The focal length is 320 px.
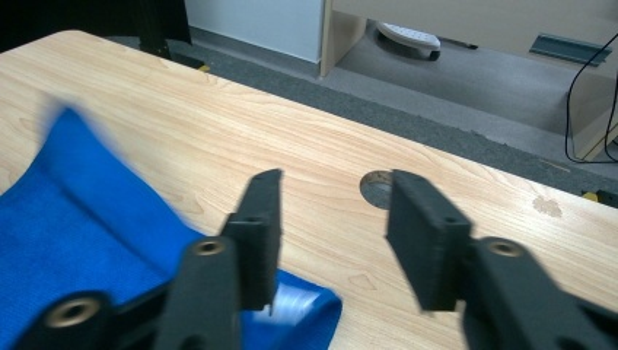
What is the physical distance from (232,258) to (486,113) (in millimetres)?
1597

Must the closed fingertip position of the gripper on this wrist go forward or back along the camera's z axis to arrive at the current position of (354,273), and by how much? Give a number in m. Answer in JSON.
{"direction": "forward", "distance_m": 0.133}

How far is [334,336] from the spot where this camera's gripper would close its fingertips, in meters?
0.14

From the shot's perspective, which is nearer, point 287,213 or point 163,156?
point 287,213

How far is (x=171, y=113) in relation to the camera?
369mm

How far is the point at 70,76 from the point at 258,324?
41.2cm

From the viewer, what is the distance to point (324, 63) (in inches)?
59.43

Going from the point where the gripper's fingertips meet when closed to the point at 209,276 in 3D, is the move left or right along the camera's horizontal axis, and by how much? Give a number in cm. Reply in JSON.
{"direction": "left", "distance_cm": 2.7}

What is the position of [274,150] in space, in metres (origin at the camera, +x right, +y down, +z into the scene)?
(-0.035, -0.025, 0.334)

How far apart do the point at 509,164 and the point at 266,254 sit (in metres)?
1.36

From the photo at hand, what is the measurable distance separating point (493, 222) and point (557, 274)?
6.0 centimetres

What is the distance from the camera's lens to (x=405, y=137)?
49.95 inches

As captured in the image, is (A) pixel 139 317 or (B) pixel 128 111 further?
(B) pixel 128 111

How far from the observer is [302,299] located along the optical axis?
208 millimetres

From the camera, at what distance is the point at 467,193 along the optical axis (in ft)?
1.01

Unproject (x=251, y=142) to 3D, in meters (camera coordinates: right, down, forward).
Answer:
(-0.061, -0.035, 0.342)

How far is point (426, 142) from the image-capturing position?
125.5 centimetres

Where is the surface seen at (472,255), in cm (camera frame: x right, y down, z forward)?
(3.5, 1.7, 6.7)

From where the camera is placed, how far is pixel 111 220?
0.25 m

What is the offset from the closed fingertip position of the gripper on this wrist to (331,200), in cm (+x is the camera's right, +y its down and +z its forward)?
(1.3, 1.7, 18.1)

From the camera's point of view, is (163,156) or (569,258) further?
(163,156)

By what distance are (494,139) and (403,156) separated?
116.6cm

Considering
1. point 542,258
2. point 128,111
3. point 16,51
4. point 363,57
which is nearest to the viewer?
point 542,258

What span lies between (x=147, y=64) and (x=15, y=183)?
22.6 cm

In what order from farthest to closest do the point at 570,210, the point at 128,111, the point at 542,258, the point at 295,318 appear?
the point at 128,111
the point at 570,210
the point at 542,258
the point at 295,318

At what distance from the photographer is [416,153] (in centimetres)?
34.3

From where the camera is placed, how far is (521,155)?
1.23 metres
